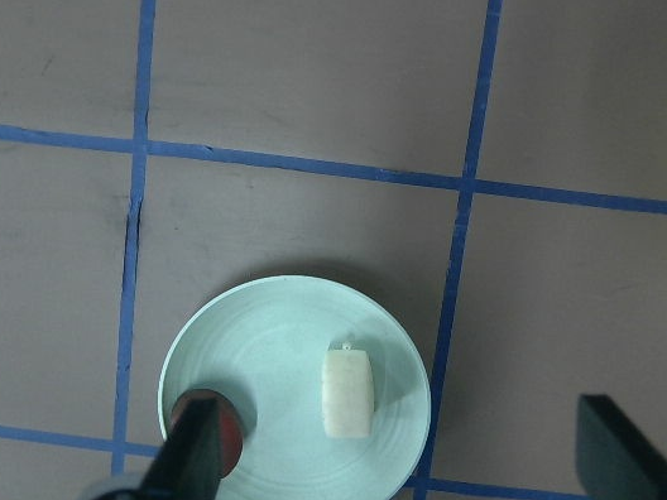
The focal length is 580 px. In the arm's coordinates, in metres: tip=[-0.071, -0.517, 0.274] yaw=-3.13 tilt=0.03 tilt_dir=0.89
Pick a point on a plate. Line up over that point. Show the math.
Plate: pixel (253, 345)
Where the gripper would land: (372, 230)
Error right in the picture ≈ -0.092 m
Error up in the picture ≈ -0.088 m
Picture right, in the arm's axes = (cos(yaw), sin(yaw)) = (cos(-3.13), sin(-3.13)) = (-1.000, -0.012)
Picture up, in the arm's axes = (-sin(yaw), cos(yaw)) = (0.012, -1.000)
Move = error right · picture right + error up · picture up = -0.092 · (-1.000, -0.012) + (-0.088) · (0.012, -1.000) = (0.091, 0.089) m
Target = tip + move = (-0.071, -0.517) + (0.091, 0.089) = (0.020, -0.428) m
Distance to move = √(0.091² + 0.089²) = 0.127 m
Lined up already (within 0.02 m)? 0.127 ≥ 0.02, so no
